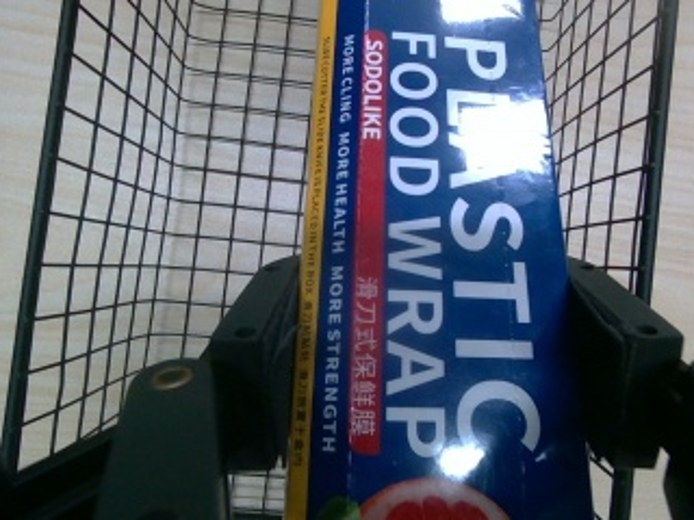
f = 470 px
[request] Between the surface at (x=168, y=165) and the surface at (x=643, y=406), which is at greater depth?
A: the surface at (x=168, y=165)
B: the surface at (x=643, y=406)
[reply] A
[request] Let me know the depth of the surface at (x=57, y=300).
A: 18 cm
B: 36 cm
[reply] A
[request] What's the range from the camera to the surface at (x=170, y=213)?
A: 38 cm
B: 19 cm
[reply] B
[request] How far does the surface at (x=293, y=24) lie from the point of view of this shot?
A: 6 cm
B: 11 cm
C: 19 cm
D: 32 cm
[reply] C
[request] how far away is the surface at (x=571, y=252) from the camera in this shot
A: 7 cm
B: 32 cm
C: 19 cm
D: 11 cm
[reply] C
[request] i need the depth for the surface at (x=599, y=243)
A: 33 cm
B: 19 cm
[reply] B
[request] Measure the surface at (x=293, y=24) to the surface at (x=168, y=165), straight line.
A: 18 cm
B: 5 cm
C: 11 cm
D: 7 cm
[reply] D
[request] How far apart, point to point, are the surface at (x=170, y=213) and the surface at (x=599, y=243)?
A: 8 cm
B: 17 cm
[reply] B
